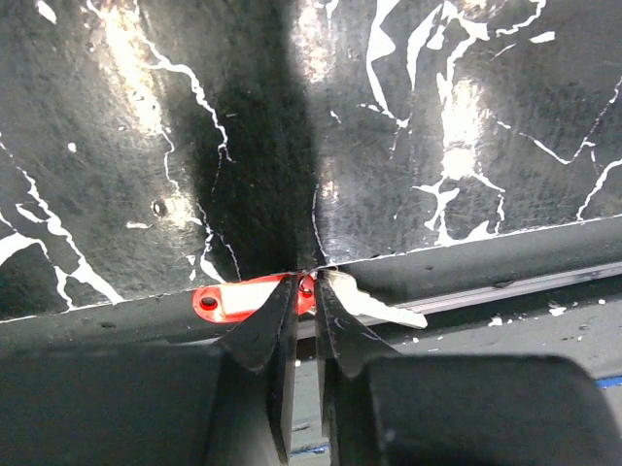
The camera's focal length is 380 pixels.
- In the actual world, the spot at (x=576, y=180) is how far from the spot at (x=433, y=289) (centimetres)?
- 6.5 cm.
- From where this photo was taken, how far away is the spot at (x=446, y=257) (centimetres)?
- 15.4 cm.
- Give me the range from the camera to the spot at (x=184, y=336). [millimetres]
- 157 mm.
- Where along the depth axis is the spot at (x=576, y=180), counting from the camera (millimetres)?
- 128 mm.
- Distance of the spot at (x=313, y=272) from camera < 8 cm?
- No.
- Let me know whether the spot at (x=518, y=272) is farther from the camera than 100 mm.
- Yes.
